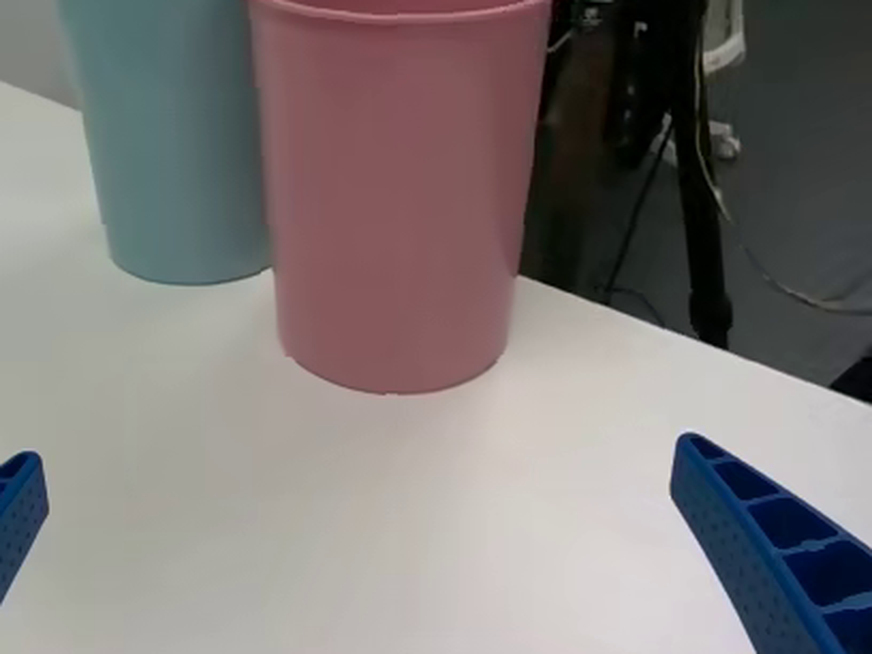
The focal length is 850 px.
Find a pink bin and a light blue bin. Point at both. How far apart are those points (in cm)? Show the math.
Pink bin: pixel (400, 122), depth: about 39.2 cm
Light blue bin: pixel (159, 37), depth: about 49.1 cm
Gap across the image: about 14.9 cm
Depth gap = 49.1 - 39.2 = 9.9 cm
Straight-line distance = sqrt(gap across the image^2 + depth gap^2) = sqrt(14.9^2 + 9.9^2) = 17.9 cm
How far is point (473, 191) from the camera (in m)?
0.422
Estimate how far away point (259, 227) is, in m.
0.577
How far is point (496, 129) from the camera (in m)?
0.410
